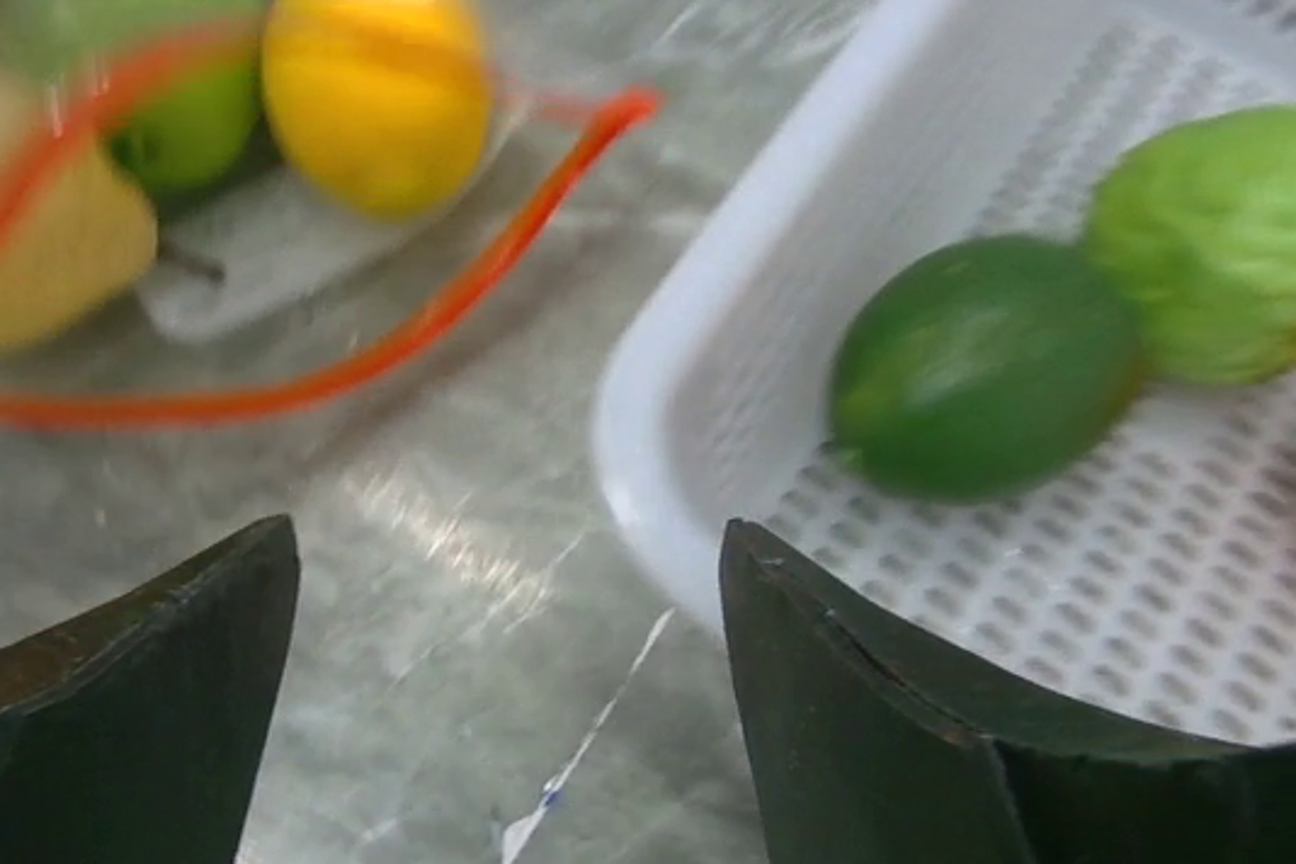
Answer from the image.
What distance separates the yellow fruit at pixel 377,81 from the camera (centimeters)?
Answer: ~25.5 cm
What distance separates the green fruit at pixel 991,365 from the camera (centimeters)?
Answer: ~23.5 cm
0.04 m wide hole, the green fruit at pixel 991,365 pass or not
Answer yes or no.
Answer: No
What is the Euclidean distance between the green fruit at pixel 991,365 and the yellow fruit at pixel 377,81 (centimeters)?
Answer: ~17.4 cm
